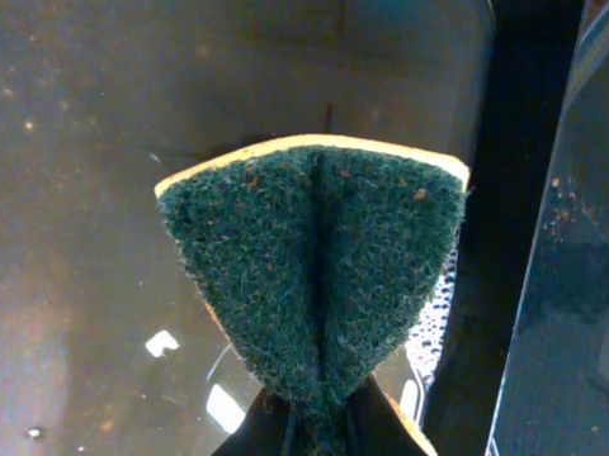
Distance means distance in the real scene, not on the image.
**What distance is there between the spot at (515, 408) and the spot at (352, 57)?**
Around 154 mm.

**Check if the spot at (515, 408) is closer to camera than the spot at (141, 257). Reply YES or NO.**
NO.

**How far into the scene is the spot at (352, 57), counting from the camera?**
Somewhere near 137 mm.

**Is the spot at (119, 381) in excess of 99 mm from the lens? Reply YES or NO.**
YES.

**Is the spot at (487, 267) less than 60 mm from the camera? Reply YES or NO.**
NO.

**How much distance separates the camera from the spot at (24, 419)?**
That's 143 mm.

**Taking depth into account, what's the distance between the spot at (24, 419) and the spot at (487, 267)?**
Around 166 mm.

**What is the depth value of the spot at (274, 118)?**
I'd say 137 mm.

